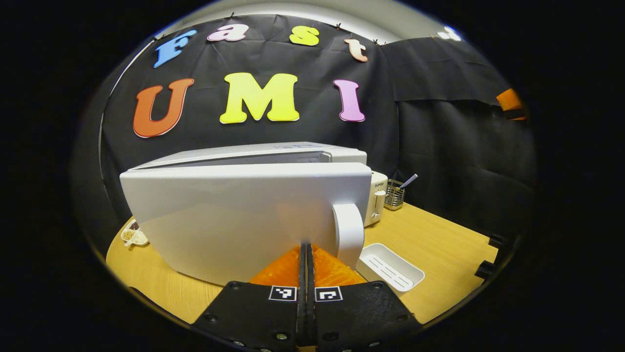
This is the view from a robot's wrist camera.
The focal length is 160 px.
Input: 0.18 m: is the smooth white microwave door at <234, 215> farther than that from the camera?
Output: No
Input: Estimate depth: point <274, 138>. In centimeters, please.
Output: 64.8 cm
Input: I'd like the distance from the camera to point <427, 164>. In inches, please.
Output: 30.9 in
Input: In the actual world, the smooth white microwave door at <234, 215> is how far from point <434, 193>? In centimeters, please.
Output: 112.9 cm
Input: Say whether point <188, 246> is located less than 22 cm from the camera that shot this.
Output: Yes
